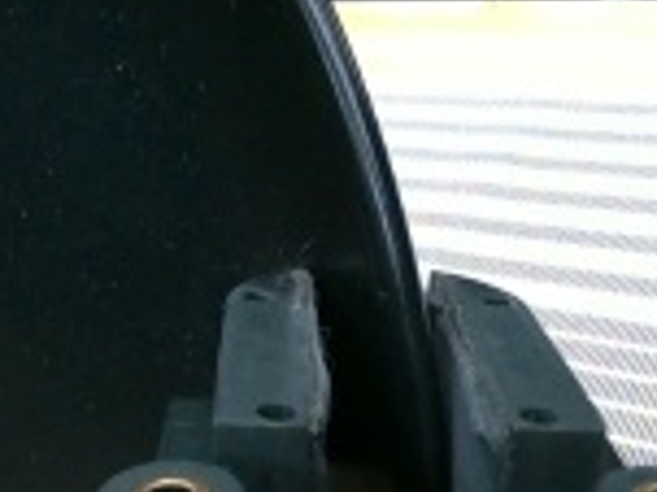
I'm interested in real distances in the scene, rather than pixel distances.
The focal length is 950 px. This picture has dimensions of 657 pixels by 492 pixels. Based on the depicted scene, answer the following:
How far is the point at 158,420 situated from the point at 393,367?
5.7cm

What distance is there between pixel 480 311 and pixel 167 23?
5.9 centimetres

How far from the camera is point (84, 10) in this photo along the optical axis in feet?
0.443

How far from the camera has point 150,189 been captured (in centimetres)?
13.7

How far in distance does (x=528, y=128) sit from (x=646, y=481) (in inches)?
13.87

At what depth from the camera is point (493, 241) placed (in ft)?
1.163

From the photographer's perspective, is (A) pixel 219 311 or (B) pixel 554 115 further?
(B) pixel 554 115

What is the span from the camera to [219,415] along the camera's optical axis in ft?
0.246

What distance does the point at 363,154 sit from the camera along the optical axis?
96 mm

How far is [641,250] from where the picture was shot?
0.330 metres

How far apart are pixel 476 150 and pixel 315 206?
1.006 ft

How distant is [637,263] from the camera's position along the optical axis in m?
0.325

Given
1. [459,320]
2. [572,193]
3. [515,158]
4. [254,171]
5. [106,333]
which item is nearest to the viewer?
[459,320]

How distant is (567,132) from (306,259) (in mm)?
312

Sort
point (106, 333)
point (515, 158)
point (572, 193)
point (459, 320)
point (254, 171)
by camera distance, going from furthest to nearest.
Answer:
1. point (515, 158)
2. point (572, 193)
3. point (106, 333)
4. point (254, 171)
5. point (459, 320)

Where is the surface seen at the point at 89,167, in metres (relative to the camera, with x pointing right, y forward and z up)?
(-0.037, 0.145, 0.012)

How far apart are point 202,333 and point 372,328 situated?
0.141 feet

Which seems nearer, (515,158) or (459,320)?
(459,320)

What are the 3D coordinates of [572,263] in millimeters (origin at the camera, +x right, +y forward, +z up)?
(84, 333, -7)

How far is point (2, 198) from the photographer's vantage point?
0.524ft

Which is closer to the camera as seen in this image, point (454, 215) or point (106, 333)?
point (106, 333)

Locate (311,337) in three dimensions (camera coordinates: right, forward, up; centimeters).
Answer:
(-0.2, 9.0, -0.9)

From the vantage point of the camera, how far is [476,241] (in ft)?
1.171
